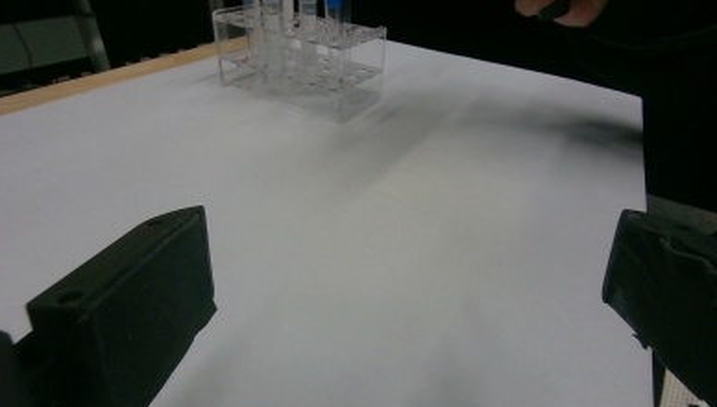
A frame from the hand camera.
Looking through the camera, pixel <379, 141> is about 0.358 m away.
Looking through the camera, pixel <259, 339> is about 0.188 m away.
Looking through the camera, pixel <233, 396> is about 0.165 m away.
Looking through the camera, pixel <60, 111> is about 0.366 m away.
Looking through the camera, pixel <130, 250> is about 0.071 m away.
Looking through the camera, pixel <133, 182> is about 0.285 m away.
